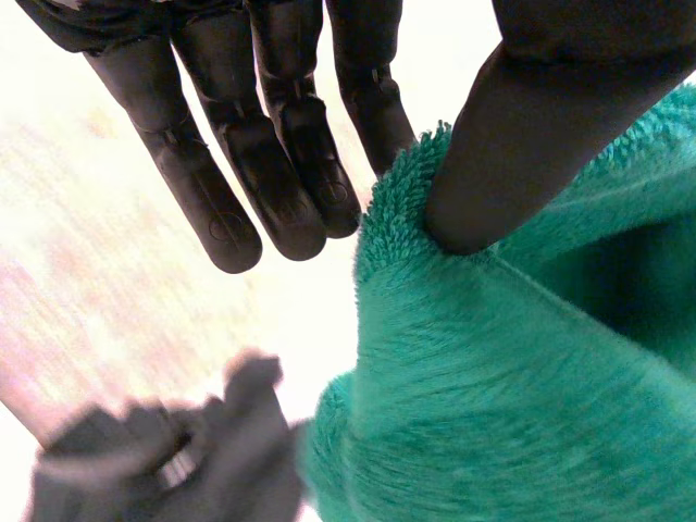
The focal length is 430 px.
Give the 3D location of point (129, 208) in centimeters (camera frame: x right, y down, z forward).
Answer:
(-31.5, -8.1, 61.0)

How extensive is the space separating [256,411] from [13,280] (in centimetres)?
41.1

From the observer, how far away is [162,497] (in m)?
0.323

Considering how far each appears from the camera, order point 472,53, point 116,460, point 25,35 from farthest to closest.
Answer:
point 472,53 → point 25,35 → point 116,460

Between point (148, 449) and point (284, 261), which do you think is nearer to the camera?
point (148, 449)

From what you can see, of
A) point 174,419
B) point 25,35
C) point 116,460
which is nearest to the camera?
point 116,460

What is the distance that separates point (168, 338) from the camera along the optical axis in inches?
25.19

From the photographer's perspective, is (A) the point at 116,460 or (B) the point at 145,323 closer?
(A) the point at 116,460

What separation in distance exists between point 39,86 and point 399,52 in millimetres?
534

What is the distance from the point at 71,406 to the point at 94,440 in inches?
8.30

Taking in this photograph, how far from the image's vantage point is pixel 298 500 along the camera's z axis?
29.4 centimetres

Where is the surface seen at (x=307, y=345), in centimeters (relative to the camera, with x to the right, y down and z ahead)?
(-5.6, 10.7, 57.0)

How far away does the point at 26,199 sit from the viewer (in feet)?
1.872

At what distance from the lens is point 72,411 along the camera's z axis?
1.993 ft

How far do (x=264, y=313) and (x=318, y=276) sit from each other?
0.342 ft

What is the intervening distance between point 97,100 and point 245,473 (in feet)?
1.769

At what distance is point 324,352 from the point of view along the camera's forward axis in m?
0.511

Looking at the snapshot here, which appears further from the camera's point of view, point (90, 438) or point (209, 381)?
point (209, 381)

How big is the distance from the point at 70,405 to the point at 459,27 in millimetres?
870

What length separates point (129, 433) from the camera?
0.441m

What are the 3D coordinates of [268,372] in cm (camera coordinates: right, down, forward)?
(-9.1, 12.1, 47.8)

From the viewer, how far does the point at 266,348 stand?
0.675 meters

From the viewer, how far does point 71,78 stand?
575 mm
